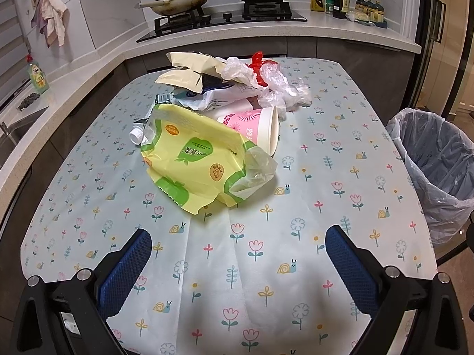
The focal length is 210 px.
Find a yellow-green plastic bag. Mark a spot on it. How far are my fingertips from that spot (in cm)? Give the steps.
Where the fingertips would meet: pixel (236, 221), depth ≈ 13.1 cm
Yellow-green plastic bag: pixel (194, 170), depth ≈ 23.4 cm
Forward = object depth − fingertip depth = 23.4 − 13.1 = 10.3 cm
Right of the fingertips ≈ -4.6 cm
Down from the fingertips ≈ -3.0 cm
Distance = √(forward² + right² + down²) = √(10.3² + (-4.6)² + (-3.0)²) = 11.7 cm
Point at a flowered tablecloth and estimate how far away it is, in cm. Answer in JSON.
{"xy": [271, 253], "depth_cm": 21.2}
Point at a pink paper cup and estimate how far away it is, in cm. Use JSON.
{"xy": [257, 128], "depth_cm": 28.2}
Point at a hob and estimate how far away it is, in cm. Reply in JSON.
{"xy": [226, 21], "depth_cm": 76.4}
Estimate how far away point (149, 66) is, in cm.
78.8
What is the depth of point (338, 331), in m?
0.14
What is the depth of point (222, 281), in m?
0.20
